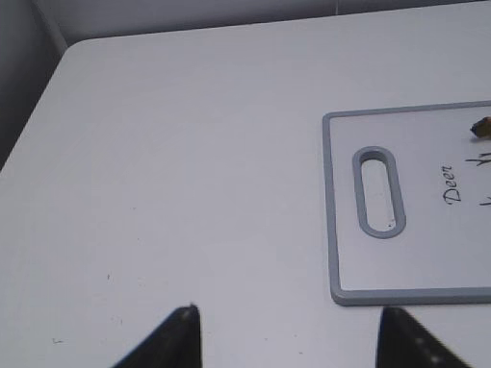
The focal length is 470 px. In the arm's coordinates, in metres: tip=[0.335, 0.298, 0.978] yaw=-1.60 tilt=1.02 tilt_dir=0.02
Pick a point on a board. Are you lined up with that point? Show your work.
Board: pixel (430, 289)
Spot straight below the gripper: below the picture
Error right in the picture ~ 0.095 m
Error up in the picture ~ 0.131 m
Picture right, in the arm's axes = (cos(yaw), sin(yaw)) = (cos(-1.60), sin(-1.60)) = (-0.029, -1.000)
Picture up, in the arm's axes = (-sin(yaw), cos(yaw)) = (1.000, -0.029)
Move = error right * picture right + error up * picture up = 0.095 * (-0.029, -1.000) + 0.131 * (1.000, -0.029) = (0.128, -0.099) m
Goal = tip + move = (0.335, 0.298) + (0.128, -0.099) = (0.463, 0.199) m
Length of the move = sqrt(0.128**2 + (-0.099)**2) = 0.162 m
Lined up (within 0.02 m)? 0.162 >= 0.02, so no
